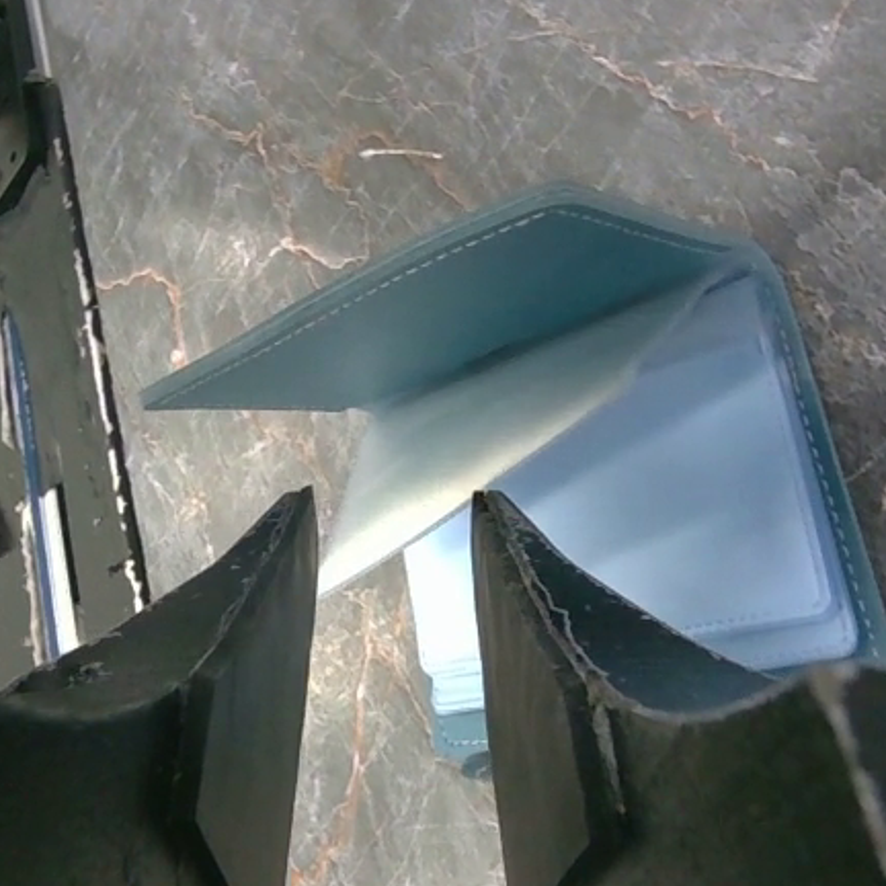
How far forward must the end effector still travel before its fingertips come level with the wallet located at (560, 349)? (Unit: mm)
Approximately 39 millimetres
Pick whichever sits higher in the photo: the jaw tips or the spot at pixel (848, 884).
The jaw tips
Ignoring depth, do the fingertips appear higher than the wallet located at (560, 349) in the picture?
No
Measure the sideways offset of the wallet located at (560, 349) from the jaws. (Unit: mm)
33 millimetres to the right
